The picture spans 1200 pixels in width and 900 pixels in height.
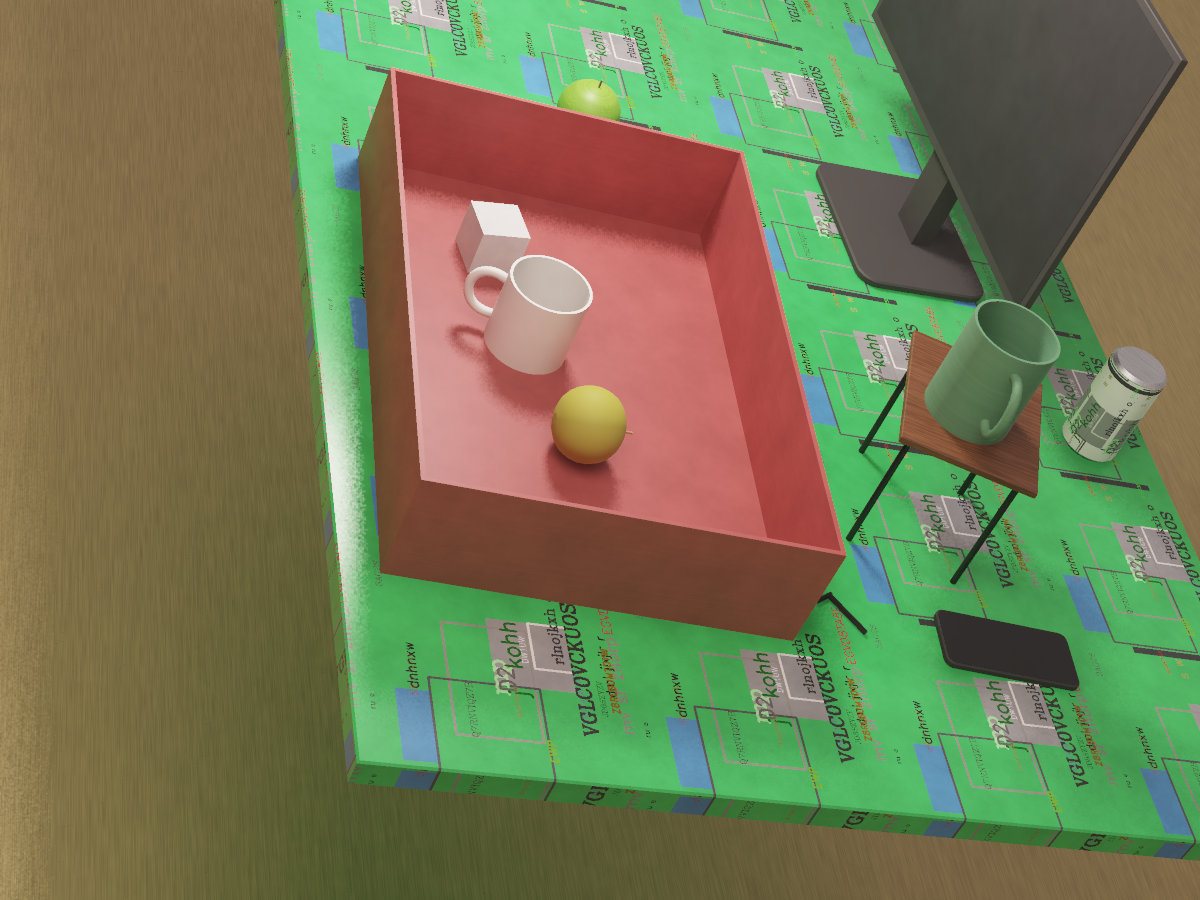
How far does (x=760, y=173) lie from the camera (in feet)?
8.65

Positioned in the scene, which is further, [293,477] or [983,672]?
[293,477]

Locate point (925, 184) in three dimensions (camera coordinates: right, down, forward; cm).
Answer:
(38.1, -31.1, 261.0)

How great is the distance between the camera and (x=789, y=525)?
6.963 ft

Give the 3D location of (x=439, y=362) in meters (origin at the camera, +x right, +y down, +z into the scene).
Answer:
(-0.157, -0.086, 2.178)

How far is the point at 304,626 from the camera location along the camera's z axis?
2.84m

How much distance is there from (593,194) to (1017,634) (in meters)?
0.67

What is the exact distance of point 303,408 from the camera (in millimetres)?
3125

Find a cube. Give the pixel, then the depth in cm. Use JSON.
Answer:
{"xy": [492, 236], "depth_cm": 226.8}

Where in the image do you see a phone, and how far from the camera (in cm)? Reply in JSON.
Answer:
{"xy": [1005, 650], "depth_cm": 216.6}

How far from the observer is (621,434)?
83.24 inches

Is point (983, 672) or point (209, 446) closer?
point (983, 672)

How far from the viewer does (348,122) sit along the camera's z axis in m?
2.41

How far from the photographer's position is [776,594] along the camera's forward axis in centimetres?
203.0

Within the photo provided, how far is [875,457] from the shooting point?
2.33 meters

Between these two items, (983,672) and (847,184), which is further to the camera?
(847,184)

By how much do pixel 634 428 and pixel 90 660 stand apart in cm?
84.2

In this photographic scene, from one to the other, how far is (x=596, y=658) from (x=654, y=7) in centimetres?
113.6

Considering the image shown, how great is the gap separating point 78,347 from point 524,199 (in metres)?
0.90
